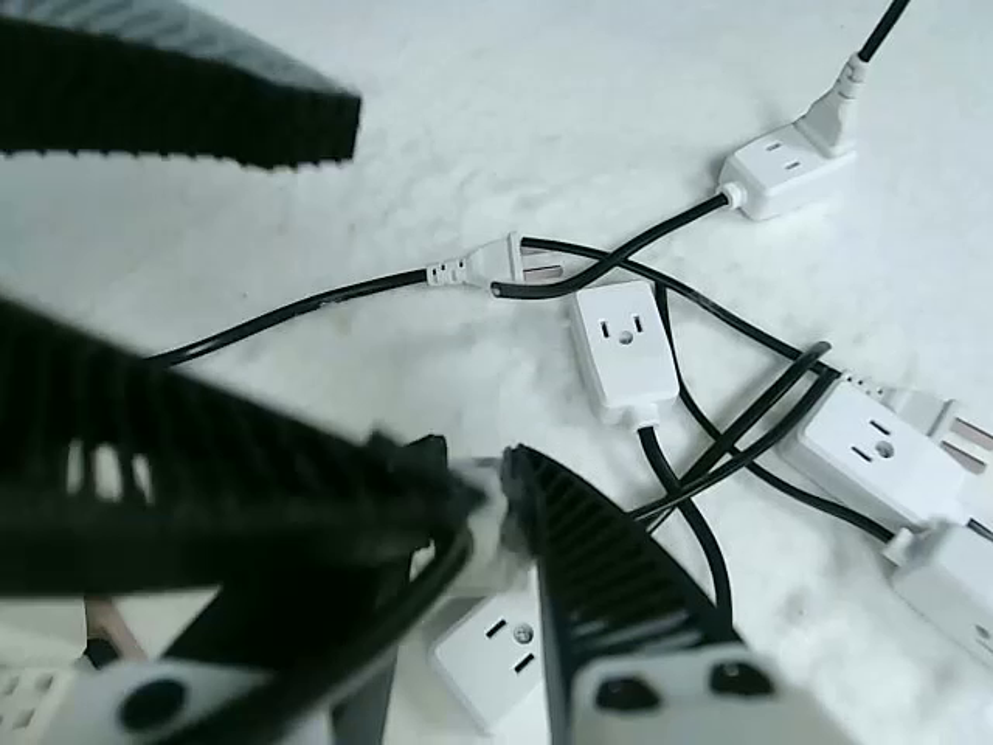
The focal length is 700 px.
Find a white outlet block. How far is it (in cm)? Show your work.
Position in the image: (854, 446)
Endpoints: (855, 508), (914, 428)
Apparent size = √((914 - 855)² + (508 - 428)²) = 99 px
True size ≈ 3.3 cm
Depth = focal length · true size / apparent size = 700 · 3.3 / 99 = 23.3 cm
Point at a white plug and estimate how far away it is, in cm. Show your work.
Position in the image: (618, 332)
Endpoints: (610, 285), (640, 427)
Apparent size = √((640 - 610)² + (427 - 285)²) = 145 px
True size ≈ 5.3 cm
Depth = focal length · true size / apparent size = 700 · 5.3 / 145 = 25.6 cm
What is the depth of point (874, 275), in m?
0.28
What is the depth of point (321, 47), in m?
0.34
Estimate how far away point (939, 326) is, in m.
0.27
